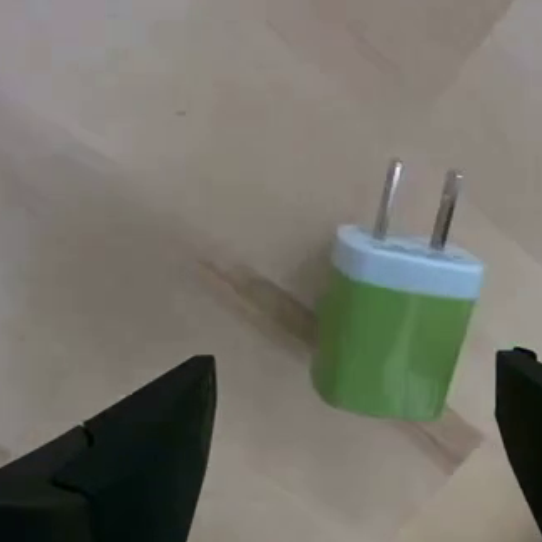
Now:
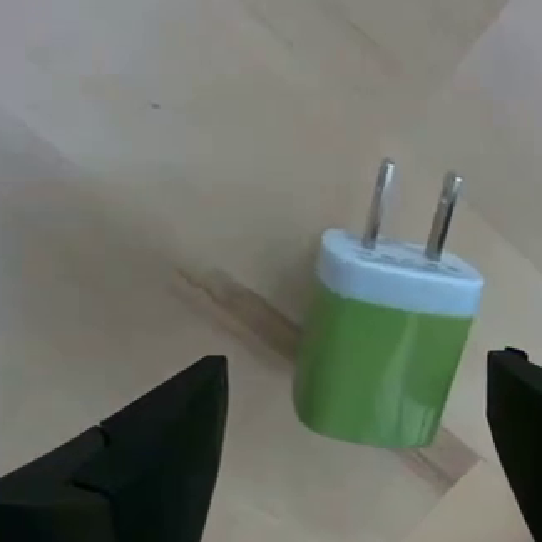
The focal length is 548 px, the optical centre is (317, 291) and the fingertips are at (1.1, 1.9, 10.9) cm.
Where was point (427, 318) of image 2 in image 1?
[432, 300]
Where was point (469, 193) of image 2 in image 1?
[469, 189]
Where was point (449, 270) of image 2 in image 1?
[452, 257]
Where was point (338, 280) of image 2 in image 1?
[352, 267]
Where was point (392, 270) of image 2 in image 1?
[401, 257]
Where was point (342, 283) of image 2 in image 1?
[355, 270]
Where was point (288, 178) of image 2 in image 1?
[304, 177]
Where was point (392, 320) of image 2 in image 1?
[400, 302]
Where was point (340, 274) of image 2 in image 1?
[353, 262]
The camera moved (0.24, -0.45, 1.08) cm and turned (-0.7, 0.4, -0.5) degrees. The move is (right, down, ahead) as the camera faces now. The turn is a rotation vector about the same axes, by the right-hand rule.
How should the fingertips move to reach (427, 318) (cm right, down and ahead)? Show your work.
Same point in image 1: (432, 300)
Lens distortion: small
With the camera's turn undone = (432, 300) rotated by (0.7, -0.4, 0.5) degrees = (428, 294)
Shift in y = 294 - 318 = -24 px
Pixels from centre = 294 - 291 = 3 px
Depth = (focal length × move down - pixels from centre × move ahead) / shift = (548 × (-0.45) - 3 × 1.08) / (-24) = (-246.6 - 3.24) / (-24) = -249.84 / (-24) = 10.4 cm
Right of the camera = (x - centre x) × depth / focal length = (427 - 317) × 10.4 / 548 = 2.1 cm
Down from the camera = (y - centre y) × depth / focal length = (318 - 291) × 10.4 / 548 = 0.5 cm
From the fingertips = (right, down, depth) - fingertips = (2.1, 0.5, 10.4) - (1.1, 1.9, 10.9) = (1.0, -1.4, -0.5) cm
Is that point where the fingertips would close? maybe
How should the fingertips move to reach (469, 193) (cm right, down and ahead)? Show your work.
Same point in image 1: (469, 189)
Lens distortion: small
With the camera's turn undone = (469, 189) rotated by (0.7, -0.4, 0.5) degrees = (466, 184)
Shift in y = 184 - 193 = -9 px, too small to triangulate
Depth ≈ 12.7 cm
Right of the camera = (x - centre x) × depth / focal length = (469 - 317) × 12.7 / 548 = 3.5 cm
Down from the camera = (y - centre y) × depth / focal length = (193 - 291) × 12.7 / 548 = -2.3 cm
From the fingertips = (right, down, depth) - fingertips = (3.5, -2.3, 12.7) - (1.1, 1.9, 10.9) = (2.4, -4.2, 1.8) cm
Is that point where the fingertips would close? no
